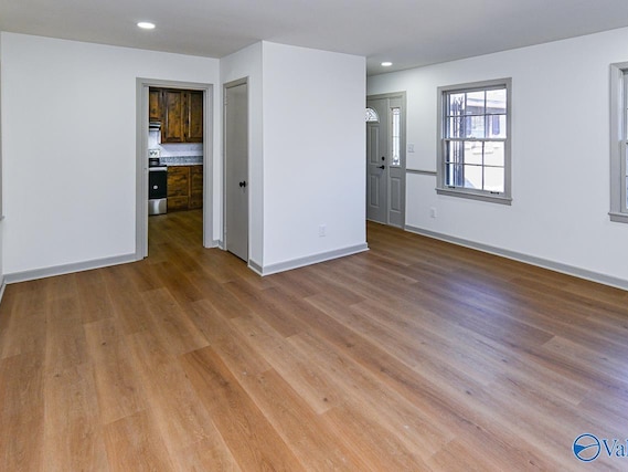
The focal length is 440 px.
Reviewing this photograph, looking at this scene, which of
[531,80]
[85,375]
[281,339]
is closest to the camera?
[85,375]

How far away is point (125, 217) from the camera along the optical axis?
5066mm

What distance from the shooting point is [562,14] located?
11.7ft

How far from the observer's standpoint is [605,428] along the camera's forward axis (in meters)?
2.14

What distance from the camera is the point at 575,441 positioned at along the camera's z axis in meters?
2.04

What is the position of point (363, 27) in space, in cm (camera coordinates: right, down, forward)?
(45, -189, 393)

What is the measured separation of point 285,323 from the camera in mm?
3463

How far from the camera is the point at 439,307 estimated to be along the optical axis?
147 inches

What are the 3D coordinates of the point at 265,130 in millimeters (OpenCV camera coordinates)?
(-506, -1096, 4568)

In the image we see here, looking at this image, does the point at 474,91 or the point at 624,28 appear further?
the point at 474,91

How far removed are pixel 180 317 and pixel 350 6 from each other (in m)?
2.79

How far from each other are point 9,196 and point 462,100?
536 centimetres

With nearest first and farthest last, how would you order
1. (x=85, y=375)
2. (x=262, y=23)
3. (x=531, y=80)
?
(x=85, y=375), (x=262, y=23), (x=531, y=80)

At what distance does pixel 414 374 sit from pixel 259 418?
99 cm

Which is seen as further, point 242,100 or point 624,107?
point 242,100

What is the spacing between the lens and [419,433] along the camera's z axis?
6.96ft

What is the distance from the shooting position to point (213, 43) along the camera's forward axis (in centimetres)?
460

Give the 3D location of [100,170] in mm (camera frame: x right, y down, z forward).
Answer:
(-2328, -712, 4833)

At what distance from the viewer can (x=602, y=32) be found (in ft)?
13.4

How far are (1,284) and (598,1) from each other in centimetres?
562

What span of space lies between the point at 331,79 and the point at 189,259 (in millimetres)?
2715

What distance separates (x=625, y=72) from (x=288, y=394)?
13.8ft
